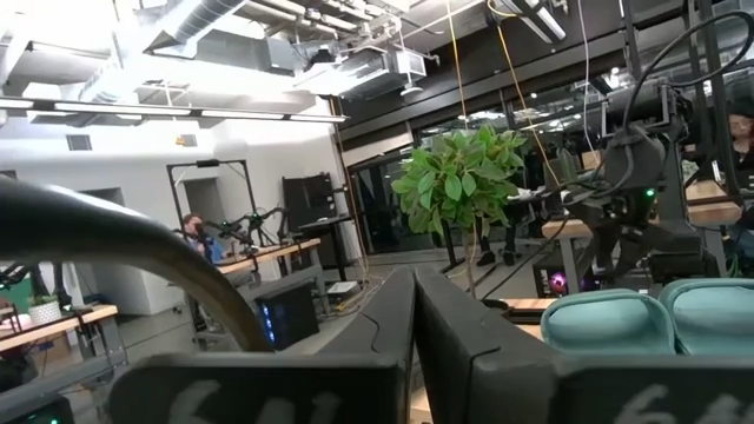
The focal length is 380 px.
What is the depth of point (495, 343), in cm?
6.2
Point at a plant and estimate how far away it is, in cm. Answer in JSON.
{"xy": [454, 187], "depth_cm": 57.2}
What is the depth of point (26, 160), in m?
4.113
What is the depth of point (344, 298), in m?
4.186
